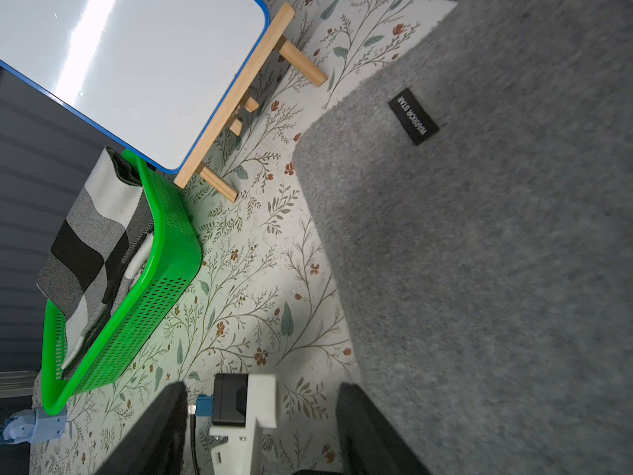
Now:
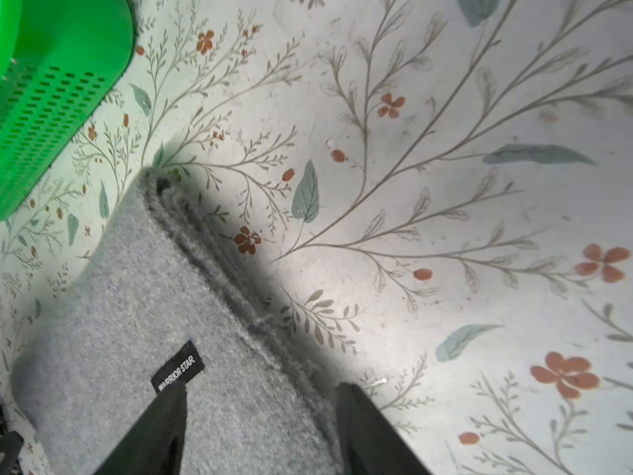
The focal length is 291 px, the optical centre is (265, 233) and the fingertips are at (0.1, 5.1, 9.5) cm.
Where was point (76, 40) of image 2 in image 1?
[176, 264]
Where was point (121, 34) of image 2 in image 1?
[195, 257]
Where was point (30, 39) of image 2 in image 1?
[158, 268]
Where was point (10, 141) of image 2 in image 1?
[134, 322]
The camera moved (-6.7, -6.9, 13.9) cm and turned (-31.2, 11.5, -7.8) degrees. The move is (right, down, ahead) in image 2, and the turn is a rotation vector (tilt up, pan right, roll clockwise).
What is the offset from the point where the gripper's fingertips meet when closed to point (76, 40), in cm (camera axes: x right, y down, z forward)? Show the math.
Match in image 1: (176, 264)
Lens distortion: small, but non-square pixels can throw off triangulation
Estimated depth ≈ 18.5 cm
Right of the camera ≈ -12.0 cm
Down from the camera ≈ -11.4 cm
Offset = (right, down, depth) − fingertips = (-12.0, -11.4, 18.5) − (0.1, 5.1, 9.5) = (-12.1, -16.5, 9.0) cm
If I closed now, would that point be between the fingertips? no
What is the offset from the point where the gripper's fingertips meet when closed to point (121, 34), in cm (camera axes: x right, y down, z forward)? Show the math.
Match in image 1: (195, 257)
Lens distortion: small, but non-square pixels can throw off triangulation
Estimated depth ≈ 21.0 cm
Right of the camera ≈ -10.4 cm
Down from the camera ≈ -13.4 cm
Offset = (right, down, depth) − fingertips = (-10.4, -13.4, 21.0) − (0.1, 5.1, 9.5) = (-10.5, -18.5, 11.5) cm
If I closed now, would that point be between the fingertips? no
